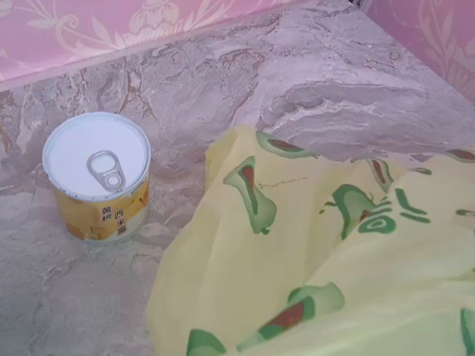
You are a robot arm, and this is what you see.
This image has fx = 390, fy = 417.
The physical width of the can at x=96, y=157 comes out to 2.7 inches.
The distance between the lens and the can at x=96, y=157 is 10.8 inches.
